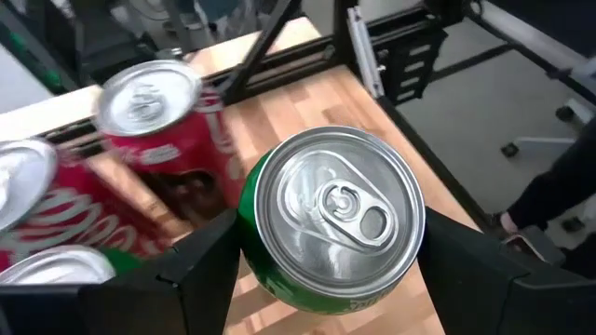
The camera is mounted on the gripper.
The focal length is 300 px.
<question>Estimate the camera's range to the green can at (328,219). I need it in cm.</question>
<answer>roughly 9.2 cm</answer>
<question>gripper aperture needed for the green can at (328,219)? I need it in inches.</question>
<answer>roughly 2.4 in</answer>
